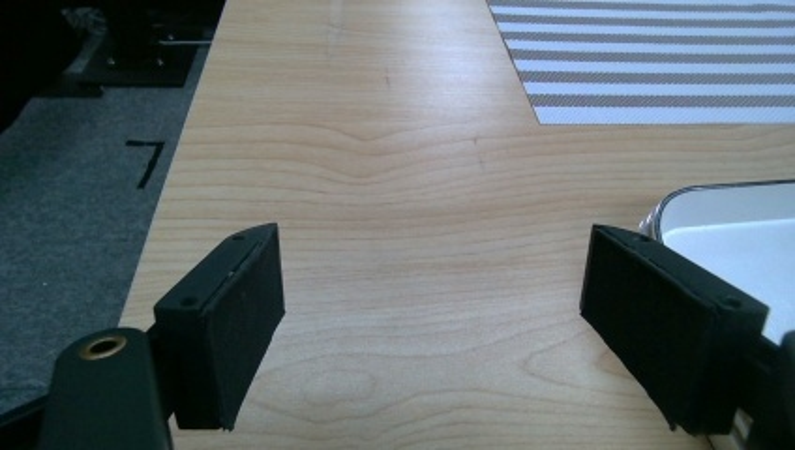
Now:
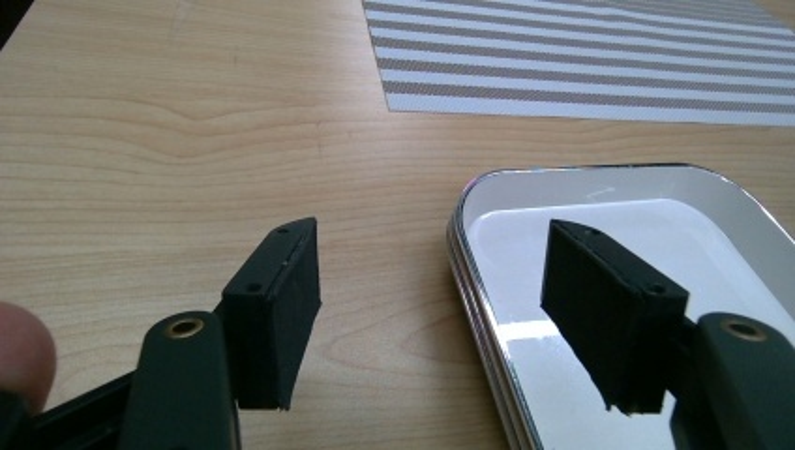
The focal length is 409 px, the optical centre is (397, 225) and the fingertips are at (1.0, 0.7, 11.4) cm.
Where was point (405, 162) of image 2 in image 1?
[566, 177]
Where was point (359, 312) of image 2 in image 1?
[549, 328]
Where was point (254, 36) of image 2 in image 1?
[399, 56]
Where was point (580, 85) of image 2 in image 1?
[738, 87]
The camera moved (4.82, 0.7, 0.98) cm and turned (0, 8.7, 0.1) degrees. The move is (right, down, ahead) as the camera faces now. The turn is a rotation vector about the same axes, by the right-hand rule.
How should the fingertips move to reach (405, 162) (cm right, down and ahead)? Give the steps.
Same point in image 1: (566, 177)
Lens distortion: small
Without the rotation = (566, 177) rotated by (0, -8.7, -0.1) degrees = (497, 179)
Parallax in x = 497 - 405 = 92 px
Pixels from centre = 497 - 397 = 100 px
Depth = (focal length * move right - pixels from centre * move ahead) / parallax = (409 * 4.82 - 100 * 0.98) / 92 = (1971.38 - 98) / 92 = 1873.38 / 92 = 20.4 cm
Right of the camera = (x - centre x) * depth / focal length = (405 - 397) * 20.4 / 409 = 0.4 cm
Down from the camera = (y - centre y) * depth / focal length = (162 - 225) * 20.4 / 409 = -3.1 cm
Offset = (right, down, depth) - fingertips = (0.4, -3.1, 20.4) - (1.0, 0.7, 11.4) = (-0.6, -3.8, 9.0) cm
Would closing now pinch that exact spot? no
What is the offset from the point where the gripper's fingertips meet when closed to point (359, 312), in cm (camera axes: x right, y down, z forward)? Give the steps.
Same point in image 1: (549, 328)
Lens distortion: small
Without the rotation = (549, 328) rotated by (0, -8.7, -0.1) degrees = (482, 323)
Parallax in x = 482 - 359 = 123 px
Pixels from centre = 482 - 397 = 85 px
Depth = (focal length * move right - pixels from centre * move ahead) / parallax = (409 * 4.82 - 85 * 0.98) / 123 = (1971.38 - 83.3) / 123 = 1888.08 / 123 = 15.4 cm
Right of the camera = (x - centre x) * depth / focal length = (359 - 397) * 15.4 / 409 = -1.4 cm
Down from the camera = (y - centre y) * depth / focal length = (312 - 225) * 15.4 / 409 = 3.3 cm
Offset = (right, down, depth) - fingertips = (-1.4, 3.3, 15.4) - (1.0, 0.7, 11.4) = (-2.4, 2.6, 4.0) cm
Would closing now pinch that exact spot? no
